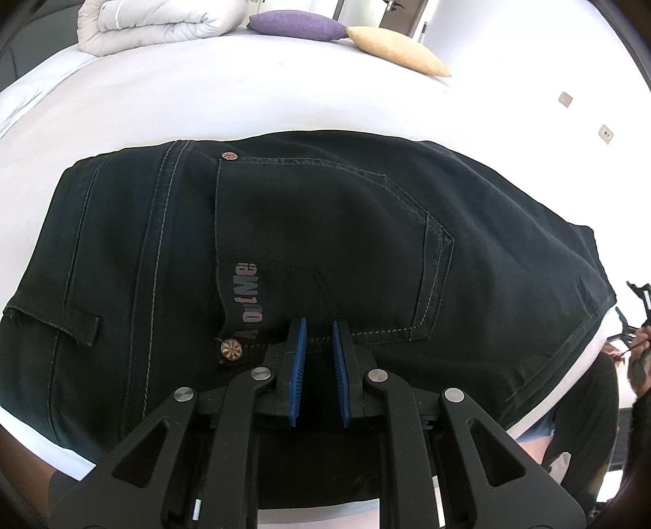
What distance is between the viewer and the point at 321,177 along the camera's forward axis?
0.478 feet

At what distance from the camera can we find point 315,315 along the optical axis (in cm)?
12.2

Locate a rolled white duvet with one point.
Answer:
(154, 20)

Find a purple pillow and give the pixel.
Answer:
[297,24]

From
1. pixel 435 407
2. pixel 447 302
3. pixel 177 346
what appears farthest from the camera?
pixel 447 302

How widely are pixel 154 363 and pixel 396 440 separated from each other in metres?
0.106

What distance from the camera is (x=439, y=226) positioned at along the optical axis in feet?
0.516

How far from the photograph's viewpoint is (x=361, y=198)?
144mm

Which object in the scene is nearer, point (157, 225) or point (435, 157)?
point (157, 225)

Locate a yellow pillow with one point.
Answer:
(398, 49)

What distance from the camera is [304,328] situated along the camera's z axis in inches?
4.34

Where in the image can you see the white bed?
[204, 101]

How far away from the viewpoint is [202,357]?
103 millimetres

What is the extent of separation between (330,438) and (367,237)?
10.7cm

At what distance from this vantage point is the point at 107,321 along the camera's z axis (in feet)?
0.295

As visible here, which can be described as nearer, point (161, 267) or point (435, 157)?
point (161, 267)

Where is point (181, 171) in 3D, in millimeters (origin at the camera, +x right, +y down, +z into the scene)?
(-87, -59, 133)

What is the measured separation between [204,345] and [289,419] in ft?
0.205

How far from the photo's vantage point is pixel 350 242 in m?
0.136

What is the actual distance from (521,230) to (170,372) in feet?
0.947

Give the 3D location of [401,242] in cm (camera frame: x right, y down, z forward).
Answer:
(4.8, -1.3, 14.3)
